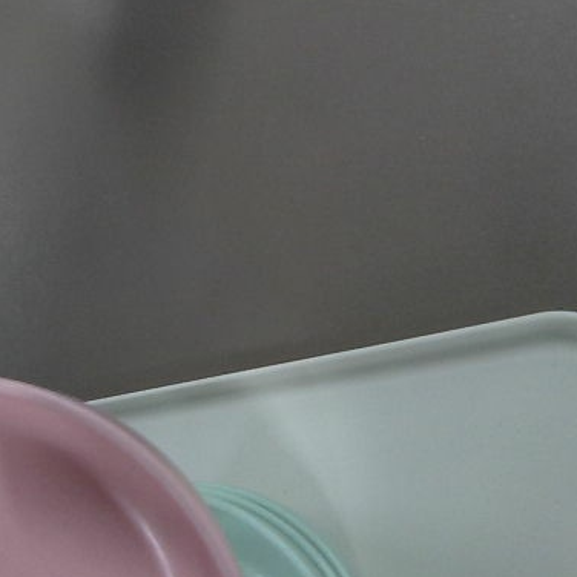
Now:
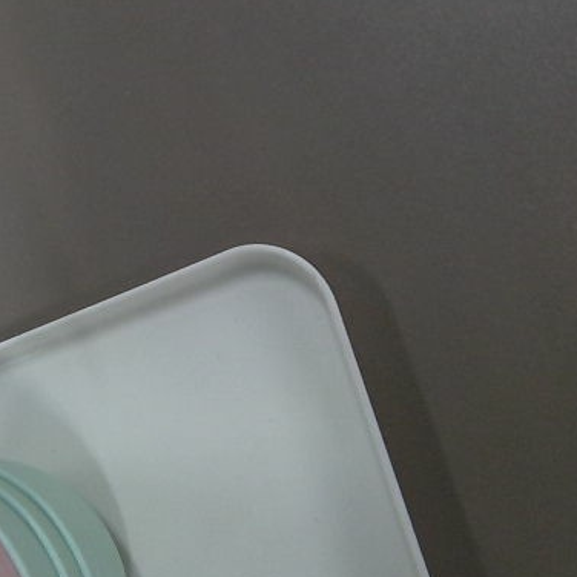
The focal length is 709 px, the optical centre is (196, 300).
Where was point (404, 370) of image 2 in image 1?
out of view
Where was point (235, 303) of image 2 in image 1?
[529, 368]
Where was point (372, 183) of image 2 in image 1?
out of view
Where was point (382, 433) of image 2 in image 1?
out of view
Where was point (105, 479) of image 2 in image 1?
[345, 531]
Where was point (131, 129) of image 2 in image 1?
[423, 174]
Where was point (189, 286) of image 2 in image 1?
[477, 343]
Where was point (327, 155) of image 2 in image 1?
out of view
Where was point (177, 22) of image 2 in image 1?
[492, 74]
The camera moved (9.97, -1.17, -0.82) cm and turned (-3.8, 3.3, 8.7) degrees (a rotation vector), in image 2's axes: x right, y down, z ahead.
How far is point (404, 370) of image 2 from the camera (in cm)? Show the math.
Match in image 1: out of view, so can't triangulate
Estimated depth ≈ 26.8 cm
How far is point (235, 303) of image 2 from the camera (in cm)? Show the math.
Match in image 1: (529, 368)
Lens distortion: small
With the camera's turn undone = (529, 368) rotated by (3.8, -3.3, -8.7) degrees = (483, 273)
Shift in x = 483 − 235 = 248 px
Pixels from centre = 483 − 196 = 287 px
Depth = (focal length × move right − pixels from centre × move ahead) / shift = (709 × 9.97 − 287 × (-0.82)) / 248 = (7068.73 − (-235.34)) / 248 = 7304.07 / 248 = 29.5 cm
